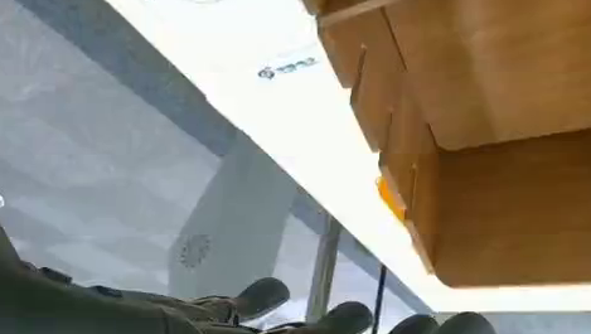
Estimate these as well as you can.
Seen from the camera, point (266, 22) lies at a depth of 0.256m.
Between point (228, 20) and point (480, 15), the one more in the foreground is point (480, 15).
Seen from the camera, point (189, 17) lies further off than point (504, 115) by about 0.057m.
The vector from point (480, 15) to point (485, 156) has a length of 0.058m.
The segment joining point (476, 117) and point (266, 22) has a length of 0.106m.
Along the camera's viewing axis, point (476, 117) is 0.212m out.
